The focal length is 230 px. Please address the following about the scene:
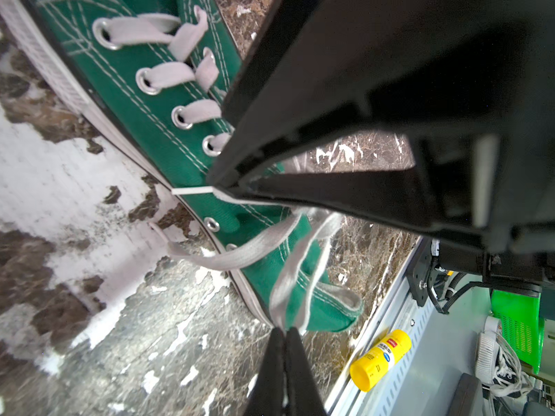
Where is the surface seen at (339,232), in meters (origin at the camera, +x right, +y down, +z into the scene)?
(0.065, 0.024, 0.242)

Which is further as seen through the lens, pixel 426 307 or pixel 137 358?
pixel 426 307

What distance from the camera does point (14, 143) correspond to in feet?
0.34

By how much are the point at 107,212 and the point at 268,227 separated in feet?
0.27

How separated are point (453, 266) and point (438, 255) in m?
0.02

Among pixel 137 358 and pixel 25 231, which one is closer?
pixel 25 231

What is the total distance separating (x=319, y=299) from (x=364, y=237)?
0.492 feet

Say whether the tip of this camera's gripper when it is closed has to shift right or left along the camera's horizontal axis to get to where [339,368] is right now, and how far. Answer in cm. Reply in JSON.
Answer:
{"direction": "right", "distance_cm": 6.4}

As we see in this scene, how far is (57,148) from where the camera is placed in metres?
0.11

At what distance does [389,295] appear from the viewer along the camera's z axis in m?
0.31

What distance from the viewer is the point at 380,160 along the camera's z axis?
0.29 metres

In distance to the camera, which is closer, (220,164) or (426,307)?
(220,164)

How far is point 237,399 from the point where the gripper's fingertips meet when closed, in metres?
0.11

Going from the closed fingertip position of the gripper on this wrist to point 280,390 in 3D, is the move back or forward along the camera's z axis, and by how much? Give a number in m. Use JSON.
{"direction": "back", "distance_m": 0.030}

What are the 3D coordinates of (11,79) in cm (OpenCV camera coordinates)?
(-11.4, -5.2, 10.1)

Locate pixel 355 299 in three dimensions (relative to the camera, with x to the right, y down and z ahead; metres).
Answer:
(0.050, 0.055, 0.150)

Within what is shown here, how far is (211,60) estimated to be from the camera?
0.371ft

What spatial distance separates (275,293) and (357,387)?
21.5cm

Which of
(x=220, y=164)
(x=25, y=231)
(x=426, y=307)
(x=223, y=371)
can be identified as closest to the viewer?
(x=220, y=164)

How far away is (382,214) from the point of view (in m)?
0.06

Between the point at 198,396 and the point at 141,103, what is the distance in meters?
0.16

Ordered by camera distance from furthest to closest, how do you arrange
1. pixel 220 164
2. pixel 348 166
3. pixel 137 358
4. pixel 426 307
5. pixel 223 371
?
pixel 426 307 → pixel 348 166 → pixel 223 371 → pixel 137 358 → pixel 220 164

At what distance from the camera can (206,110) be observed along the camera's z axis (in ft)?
0.36

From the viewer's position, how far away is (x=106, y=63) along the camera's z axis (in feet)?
0.30

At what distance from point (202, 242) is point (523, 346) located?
3.258 feet

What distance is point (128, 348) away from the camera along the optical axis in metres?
0.13

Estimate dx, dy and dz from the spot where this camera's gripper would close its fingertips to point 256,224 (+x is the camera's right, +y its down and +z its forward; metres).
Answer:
(-0.013, -0.043, 0.030)
